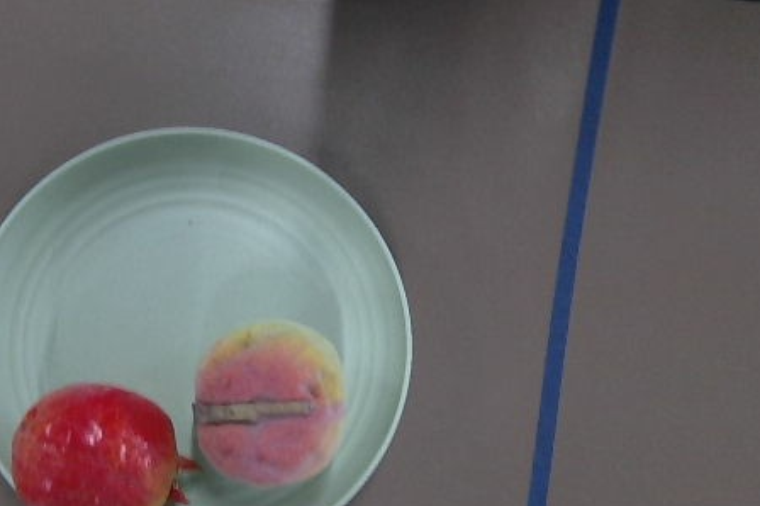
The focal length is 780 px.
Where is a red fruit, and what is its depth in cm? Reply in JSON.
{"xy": [97, 462], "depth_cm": 36.0}
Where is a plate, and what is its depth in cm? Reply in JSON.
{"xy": [173, 236], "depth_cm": 42.6}
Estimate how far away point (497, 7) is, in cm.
43.5
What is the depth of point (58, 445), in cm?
35.9
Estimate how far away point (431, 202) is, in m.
0.43
